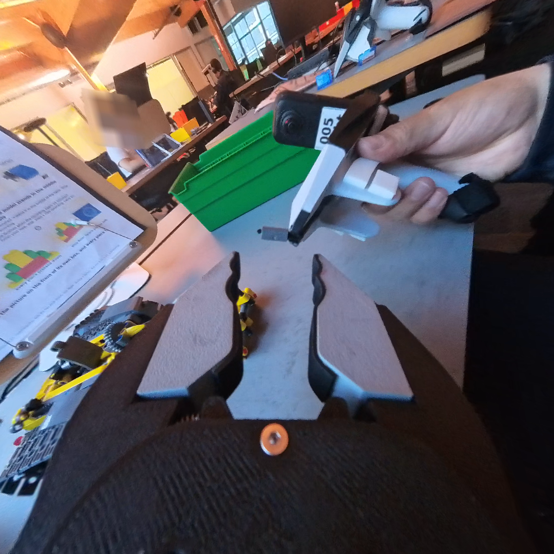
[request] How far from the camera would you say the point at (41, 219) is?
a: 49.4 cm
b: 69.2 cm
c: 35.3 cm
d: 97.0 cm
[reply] c
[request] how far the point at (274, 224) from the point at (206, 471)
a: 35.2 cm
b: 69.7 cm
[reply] a
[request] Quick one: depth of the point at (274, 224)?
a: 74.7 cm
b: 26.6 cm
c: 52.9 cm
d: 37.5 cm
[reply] d
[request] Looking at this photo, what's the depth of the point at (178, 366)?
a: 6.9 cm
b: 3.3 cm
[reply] a
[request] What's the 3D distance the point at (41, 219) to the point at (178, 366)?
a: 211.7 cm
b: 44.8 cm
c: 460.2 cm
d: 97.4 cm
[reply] b
